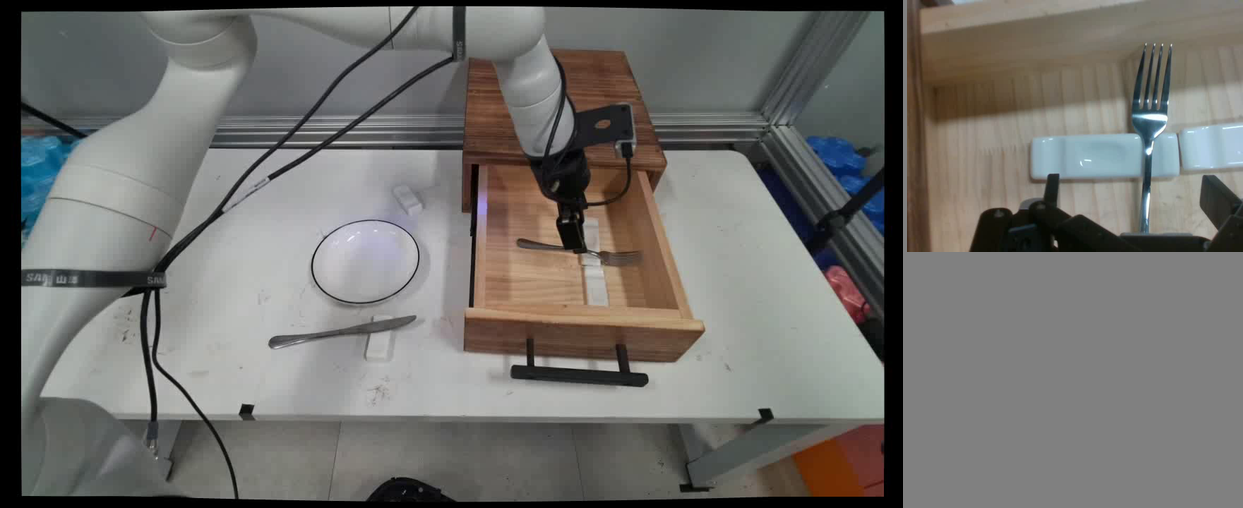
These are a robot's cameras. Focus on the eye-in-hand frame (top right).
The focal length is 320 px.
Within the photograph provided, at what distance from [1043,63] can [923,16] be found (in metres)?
0.094

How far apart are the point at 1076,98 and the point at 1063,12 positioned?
3.77 inches

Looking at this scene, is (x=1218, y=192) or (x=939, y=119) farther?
(x=939, y=119)

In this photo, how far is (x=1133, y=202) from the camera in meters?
0.250

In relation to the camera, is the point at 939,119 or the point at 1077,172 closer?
the point at 1077,172

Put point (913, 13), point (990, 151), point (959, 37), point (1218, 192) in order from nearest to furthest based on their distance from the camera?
point (1218, 192) → point (913, 13) → point (959, 37) → point (990, 151)

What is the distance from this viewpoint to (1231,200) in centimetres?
13.8

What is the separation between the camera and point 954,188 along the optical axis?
26.4 centimetres

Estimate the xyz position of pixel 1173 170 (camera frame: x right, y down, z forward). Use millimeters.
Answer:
(74, 35, 243)

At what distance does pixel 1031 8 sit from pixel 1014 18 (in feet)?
0.037

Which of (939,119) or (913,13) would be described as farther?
(939,119)

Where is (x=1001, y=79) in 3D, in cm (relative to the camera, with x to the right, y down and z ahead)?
(-6.4, -4.1, 27.7)

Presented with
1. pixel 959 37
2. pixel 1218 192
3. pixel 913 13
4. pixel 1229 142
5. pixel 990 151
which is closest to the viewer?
pixel 1218 192

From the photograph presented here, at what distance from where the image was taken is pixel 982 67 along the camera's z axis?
0.249m

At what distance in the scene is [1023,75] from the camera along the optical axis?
275 mm

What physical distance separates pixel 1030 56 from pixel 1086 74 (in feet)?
0.178

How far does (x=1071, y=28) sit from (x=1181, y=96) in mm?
113

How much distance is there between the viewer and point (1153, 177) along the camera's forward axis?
0.823ft

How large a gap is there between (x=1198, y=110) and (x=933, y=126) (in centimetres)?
22.1

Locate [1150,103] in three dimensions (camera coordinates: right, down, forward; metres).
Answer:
(0.061, -0.018, 0.256)

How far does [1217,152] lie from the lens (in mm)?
242

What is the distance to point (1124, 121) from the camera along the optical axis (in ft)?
0.857

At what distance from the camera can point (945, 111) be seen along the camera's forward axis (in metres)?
0.277
